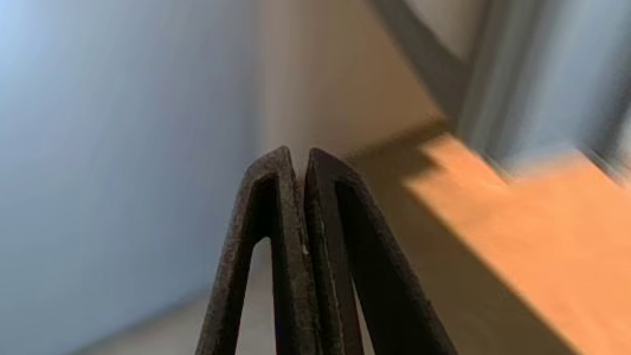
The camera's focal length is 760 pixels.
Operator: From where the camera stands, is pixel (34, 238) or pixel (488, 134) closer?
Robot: pixel (488, 134)
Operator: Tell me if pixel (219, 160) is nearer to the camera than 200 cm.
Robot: yep
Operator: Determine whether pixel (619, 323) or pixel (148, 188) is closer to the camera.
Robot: pixel (148, 188)
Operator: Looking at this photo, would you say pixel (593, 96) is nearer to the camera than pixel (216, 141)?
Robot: yep
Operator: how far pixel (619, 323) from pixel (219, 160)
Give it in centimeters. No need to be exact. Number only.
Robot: 69
